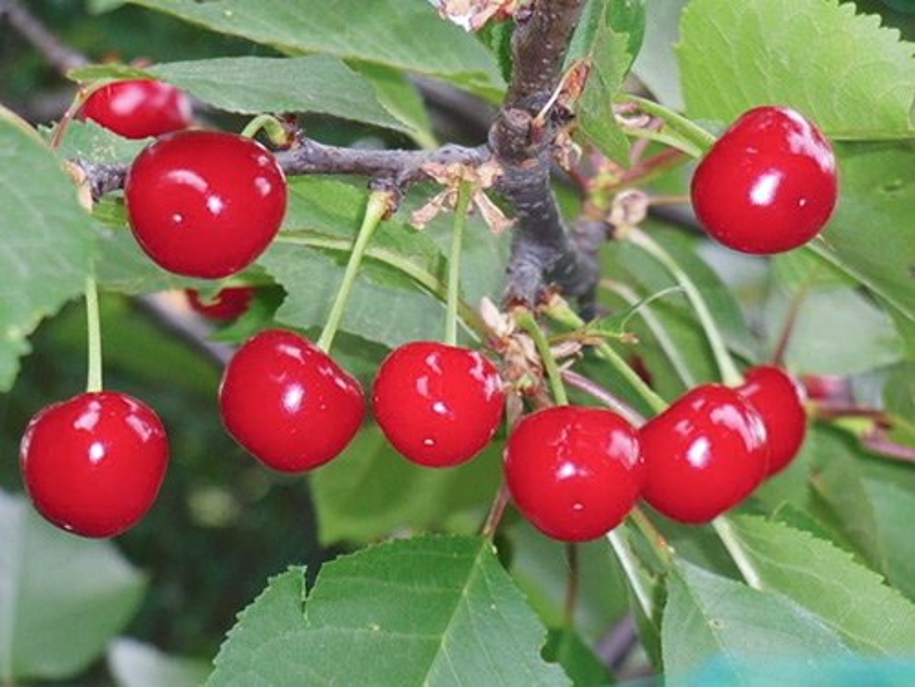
Guess the length of the cherry stem located at (456, 262).
a: 2.4 centimetres
b: 0.3 centimetres
c: 0.5 centimetres
d: 1.1 centimetres
a

Does the width of the red cherry located at (204, 202) exceed 1 centimetre?
a: No
b: Yes
b

